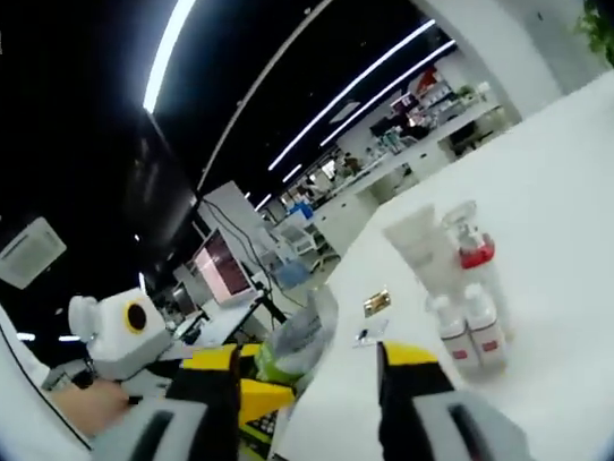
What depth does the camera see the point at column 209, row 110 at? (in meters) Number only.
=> 2.61
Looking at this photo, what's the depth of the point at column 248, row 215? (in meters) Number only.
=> 4.85
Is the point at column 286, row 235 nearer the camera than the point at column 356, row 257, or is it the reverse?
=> point at column 356, row 257
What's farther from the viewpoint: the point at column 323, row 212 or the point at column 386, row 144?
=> point at column 386, row 144
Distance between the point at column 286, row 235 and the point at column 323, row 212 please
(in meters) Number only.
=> 0.84
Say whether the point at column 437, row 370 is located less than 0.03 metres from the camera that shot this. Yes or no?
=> no
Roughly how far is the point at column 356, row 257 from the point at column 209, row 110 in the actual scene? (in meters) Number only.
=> 2.84
